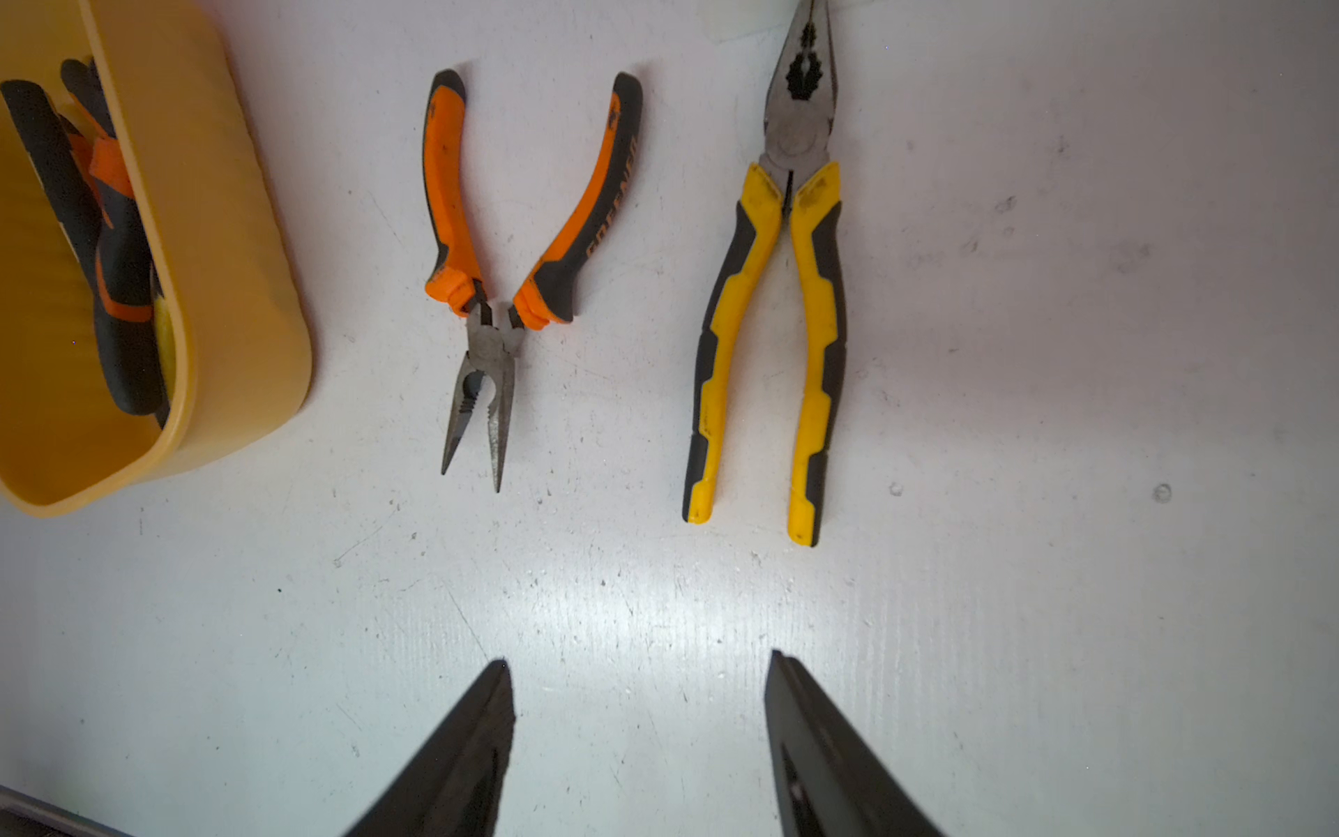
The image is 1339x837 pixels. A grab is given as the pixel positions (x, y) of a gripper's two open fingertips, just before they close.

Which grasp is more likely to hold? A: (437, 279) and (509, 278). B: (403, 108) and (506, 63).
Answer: A

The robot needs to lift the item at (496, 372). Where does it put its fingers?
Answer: [[419, 282], [524, 261]]

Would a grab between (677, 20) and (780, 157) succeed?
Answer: No

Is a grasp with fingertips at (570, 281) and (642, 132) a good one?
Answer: No

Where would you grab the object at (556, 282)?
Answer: [[567, 201], [638, 239]]

